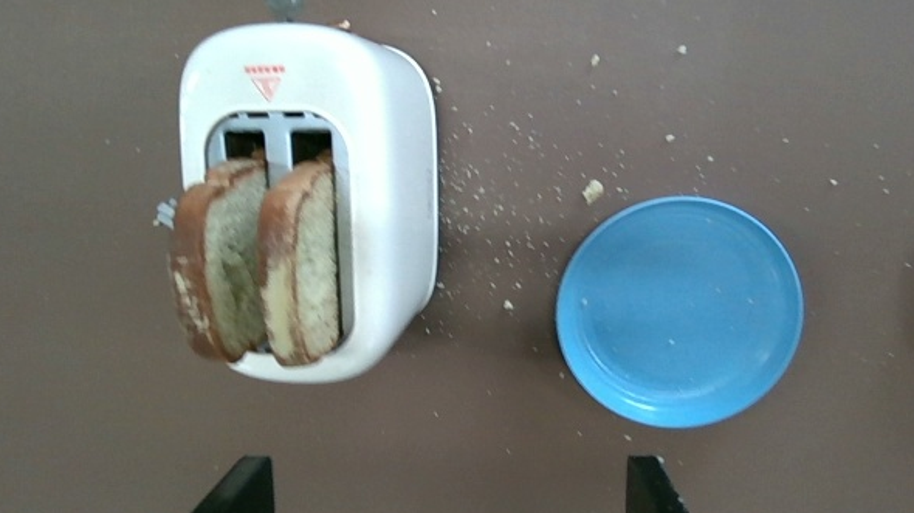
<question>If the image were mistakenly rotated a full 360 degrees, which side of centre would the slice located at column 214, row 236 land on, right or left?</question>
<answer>left</answer>
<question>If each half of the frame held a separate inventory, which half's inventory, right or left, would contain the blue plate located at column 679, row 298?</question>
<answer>right</answer>
